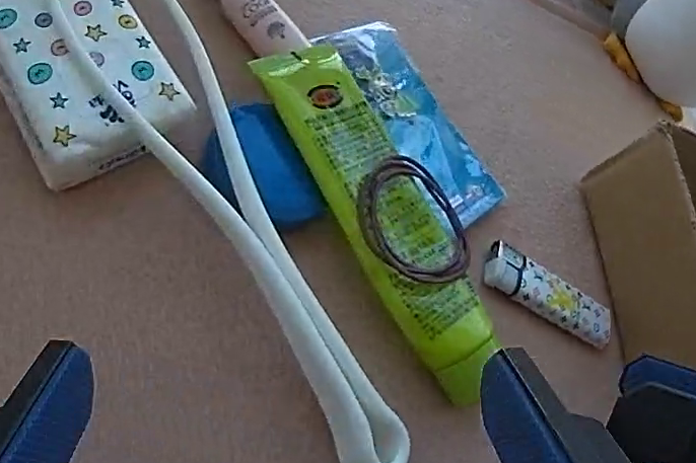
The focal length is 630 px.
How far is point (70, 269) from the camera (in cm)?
18.8
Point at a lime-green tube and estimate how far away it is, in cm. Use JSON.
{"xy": [333, 127], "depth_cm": 23.6}
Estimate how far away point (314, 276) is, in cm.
22.8
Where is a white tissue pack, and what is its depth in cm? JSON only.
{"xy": [73, 132], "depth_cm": 18.3}
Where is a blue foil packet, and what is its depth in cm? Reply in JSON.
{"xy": [372, 49], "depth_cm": 29.5}
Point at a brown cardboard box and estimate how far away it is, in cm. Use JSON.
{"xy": [682, 214], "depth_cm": 26.3}
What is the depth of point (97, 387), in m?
0.175
